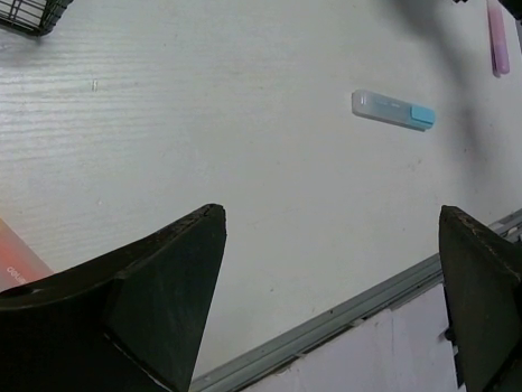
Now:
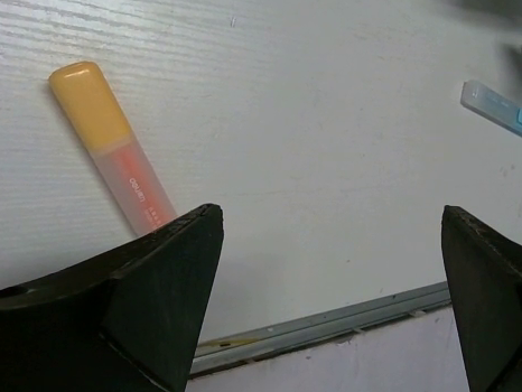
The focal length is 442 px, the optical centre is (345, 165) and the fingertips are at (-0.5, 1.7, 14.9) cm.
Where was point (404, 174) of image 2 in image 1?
[311, 192]
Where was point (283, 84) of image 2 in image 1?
[163, 135]
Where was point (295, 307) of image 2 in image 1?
[227, 349]
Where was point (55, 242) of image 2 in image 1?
out of view
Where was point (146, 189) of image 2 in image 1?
[29, 274]
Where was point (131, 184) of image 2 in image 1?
[10, 273]
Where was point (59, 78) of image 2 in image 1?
out of view
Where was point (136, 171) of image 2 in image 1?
[13, 258]
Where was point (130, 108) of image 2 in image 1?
out of view
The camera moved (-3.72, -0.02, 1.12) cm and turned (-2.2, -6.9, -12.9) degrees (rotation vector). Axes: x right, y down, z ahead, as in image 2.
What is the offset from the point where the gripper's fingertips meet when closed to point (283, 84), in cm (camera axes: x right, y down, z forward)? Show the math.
Match in image 1: (163, 135)
Lens distortion: small
With the camera's turn undone = (163, 135) rotated by (2.2, 6.9, 12.9) degrees = (234, 87)
Shift in x = 234 - 283 = -49 px
Pixels from centre = 234 - 345 = -111 px
Depth = (focal length × move right - pixels from centre × move ahead) / shift = (442 × (-3.72) - (-111) × 1.12) / (-49) = (-1644.24 - (-124.32)) / (-49) = -1519.92 / (-49) = 31.0 cm
Right of the camera = (x - centre x) × depth / focal length = (283 - 345) × 31.0 / 442 = -4.3 cm
Down from the camera = (y - centre y) × depth / focal length = (84 - 165) × 31.0 / 442 = -5.7 cm
Offset = (right, down, depth) - fingertips = (-4.3, -5.7, 31.0) - (-0.5, 1.7, 14.9) = (-3.8, -7.4, 16.1) cm
If I closed now, would that point be between the fingertips? no
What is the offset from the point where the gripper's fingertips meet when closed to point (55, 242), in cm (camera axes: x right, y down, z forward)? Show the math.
Match in image 1: out of view, so can't triangulate
Depth ≈ 22.6 cm
Right of the camera ≈ -15.1 cm
Down from the camera ≈ 4.0 cm
Offset = (right, down, depth) - fingertips = (-15.1, 4.0, 22.6) - (-0.5, 1.7, 14.9) = (-14.6, 2.3, 7.7) cm
If I closed now, would that point be between the fingertips? no
